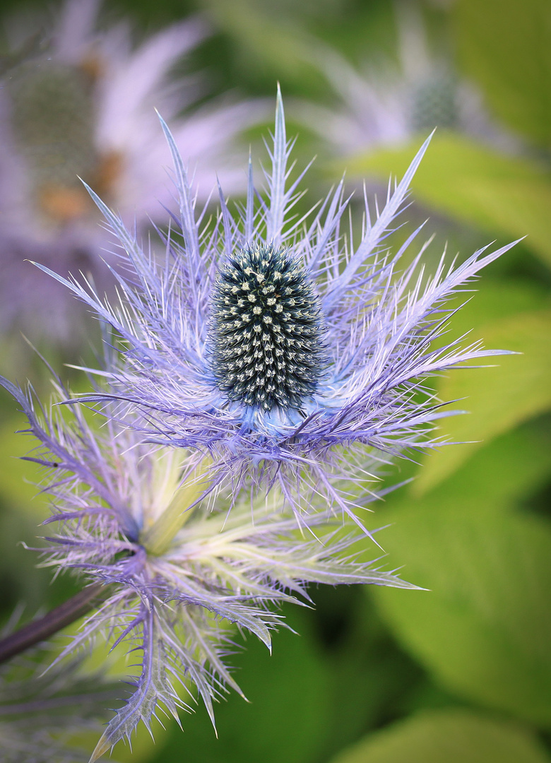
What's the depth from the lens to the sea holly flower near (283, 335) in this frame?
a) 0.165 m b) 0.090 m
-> a
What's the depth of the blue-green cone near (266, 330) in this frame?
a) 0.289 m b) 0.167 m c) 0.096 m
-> b
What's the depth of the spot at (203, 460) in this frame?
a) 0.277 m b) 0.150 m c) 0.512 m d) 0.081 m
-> b
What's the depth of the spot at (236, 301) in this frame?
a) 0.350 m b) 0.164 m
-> b
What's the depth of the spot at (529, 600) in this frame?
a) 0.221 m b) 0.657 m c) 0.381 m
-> a
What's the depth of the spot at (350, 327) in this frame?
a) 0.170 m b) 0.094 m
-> a
